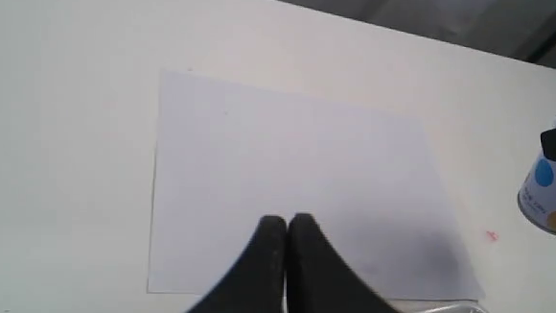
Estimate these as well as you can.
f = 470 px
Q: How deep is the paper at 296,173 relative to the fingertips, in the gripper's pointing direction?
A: 33 centimeters
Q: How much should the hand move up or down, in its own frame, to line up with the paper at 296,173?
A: down 12 centimeters
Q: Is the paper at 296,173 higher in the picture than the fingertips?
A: yes
